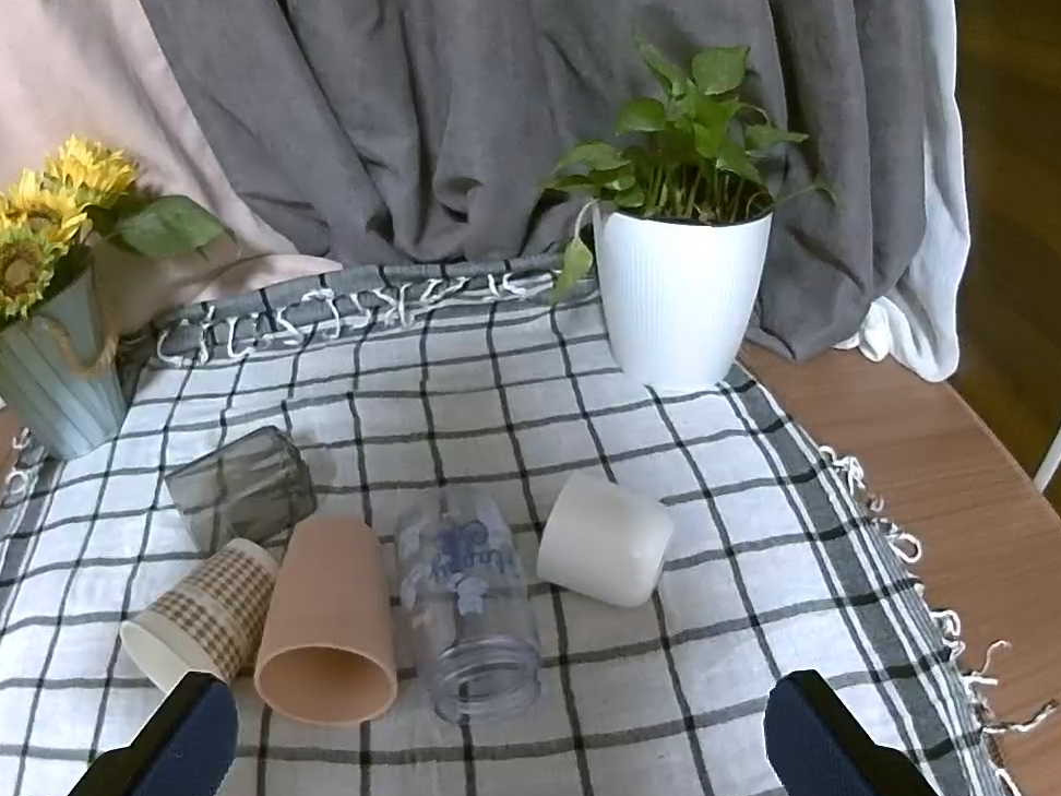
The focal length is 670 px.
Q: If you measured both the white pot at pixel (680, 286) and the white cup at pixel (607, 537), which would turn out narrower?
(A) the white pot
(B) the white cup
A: (B) the white cup
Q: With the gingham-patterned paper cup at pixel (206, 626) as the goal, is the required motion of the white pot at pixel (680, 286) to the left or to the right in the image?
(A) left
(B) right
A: (A) left
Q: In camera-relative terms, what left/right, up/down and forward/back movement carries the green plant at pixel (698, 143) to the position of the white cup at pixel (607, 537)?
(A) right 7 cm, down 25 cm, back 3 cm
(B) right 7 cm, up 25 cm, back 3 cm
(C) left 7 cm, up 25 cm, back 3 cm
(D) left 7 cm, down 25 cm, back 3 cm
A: (D) left 7 cm, down 25 cm, back 3 cm
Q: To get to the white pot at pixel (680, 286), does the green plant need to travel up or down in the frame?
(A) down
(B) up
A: (A) down
